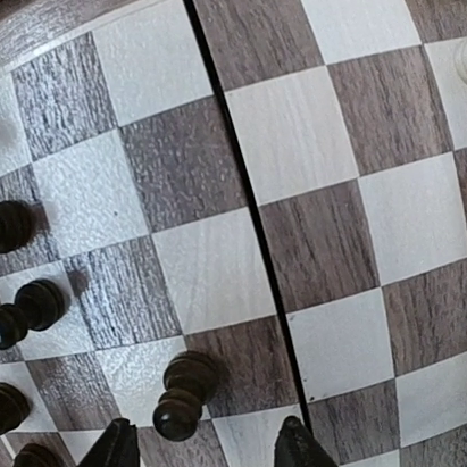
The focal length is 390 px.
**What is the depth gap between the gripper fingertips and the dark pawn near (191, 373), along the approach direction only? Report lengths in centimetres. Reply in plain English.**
The approach-axis offset between the TCP and the dark pawn near (191, 373) is 1.4 centimeters.

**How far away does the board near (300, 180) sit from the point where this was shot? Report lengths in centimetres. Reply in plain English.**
The z-distance from the camera to the board near (300, 180) is 9.6 centimeters.

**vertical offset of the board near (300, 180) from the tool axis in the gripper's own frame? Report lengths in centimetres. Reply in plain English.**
Aligning the fingers with the board near (300, 180), as seen in the wrist camera, takes a vertical move of 6.0 centimeters up.

